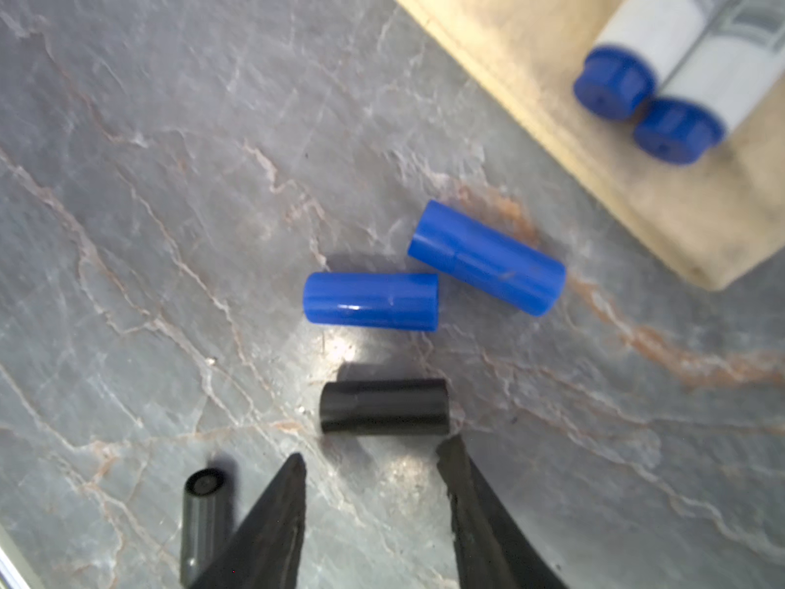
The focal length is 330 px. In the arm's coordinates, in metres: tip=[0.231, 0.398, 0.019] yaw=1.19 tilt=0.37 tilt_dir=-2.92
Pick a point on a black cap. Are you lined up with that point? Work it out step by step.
Black cap: at (384, 406)
Going straight down, the gripper lands at: (379, 456)
Offset right in the image ≈ 0.003 m
Offset up in the image ≈ 0.019 m
Image right, in the arm's axes = (cos(yaw), sin(yaw)) = (cos(1.19), sin(1.19)) = (0.372, 0.928)
Image up, in the arm's axes = (-sin(yaw), cos(yaw)) = (-0.928, 0.372)
Move = offset right * image right + offset up * image up = 0.003 * (0.372, 0.928) + 0.019 * (-0.928, 0.372) = (-0.017, 0.010) m
Target = tip + move = (0.231, 0.398) + (-0.017, 0.010) = (0.214, 0.408) m
Length of the move = sqrt((-0.017)^2 + 0.010^2) = 0.01972 m
Lined up (within 0.02 m)? 0.01972 < 0.02, so yes
